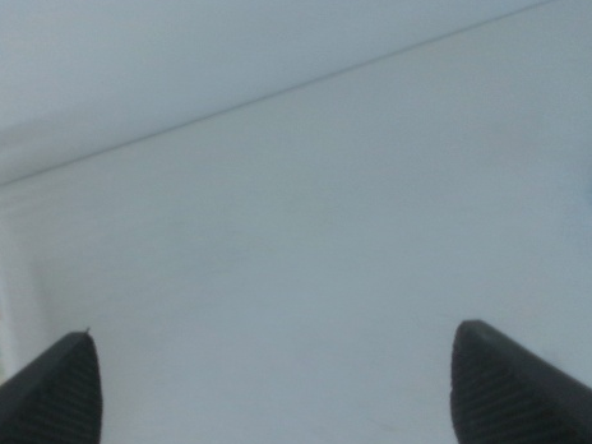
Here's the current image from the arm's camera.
From this vantage point, how far off is pixel (161, 231)? -> around 558 mm
Say the depth of pixel (327, 26). -> around 589 mm
Of pixel (449, 160) and pixel (448, 320), which one is farther from the camera? -> pixel (449, 160)
distance from camera to pixel (320, 70)? -> around 641 mm
Checking: how far is pixel (137, 118) from my camera right now? -> around 587 mm
